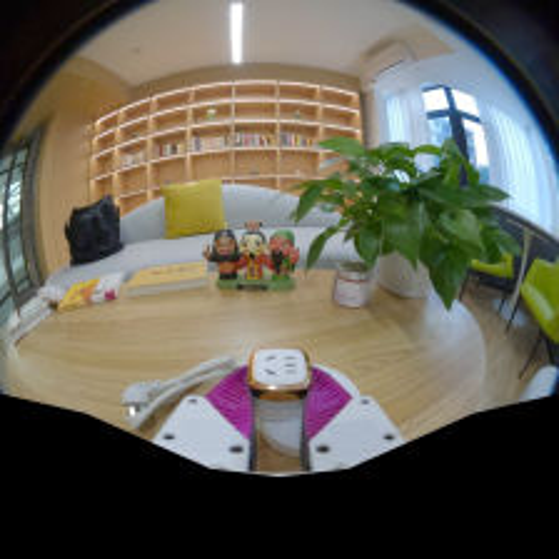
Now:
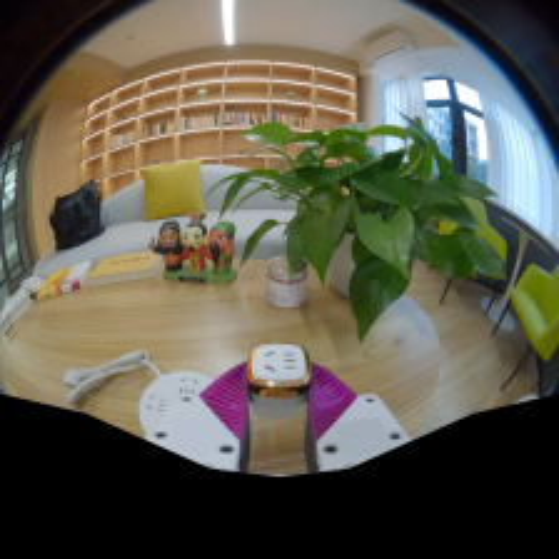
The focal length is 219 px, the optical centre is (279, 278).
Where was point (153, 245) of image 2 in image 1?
[208, 253]
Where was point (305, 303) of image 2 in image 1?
[368, 302]
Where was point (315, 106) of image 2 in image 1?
[323, 124]
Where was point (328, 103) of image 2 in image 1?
[333, 121]
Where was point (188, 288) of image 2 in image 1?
[249, 295]
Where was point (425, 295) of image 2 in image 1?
hidden
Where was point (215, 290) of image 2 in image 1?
[279, 296]
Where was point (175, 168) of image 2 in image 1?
[196, 186]
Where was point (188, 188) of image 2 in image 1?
[211, 206]
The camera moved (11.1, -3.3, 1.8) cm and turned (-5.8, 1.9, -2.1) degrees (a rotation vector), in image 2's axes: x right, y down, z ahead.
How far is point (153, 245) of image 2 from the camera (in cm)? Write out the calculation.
Same point in image 1: (208, 253)
Lens distortion: too large to triangulate
Depth ≈ 41.5 cm
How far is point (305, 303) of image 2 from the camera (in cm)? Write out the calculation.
Same point in image 1: (368, 302)
Lens distortion: too large to triangulate
Depth ≈ 39.5 cm
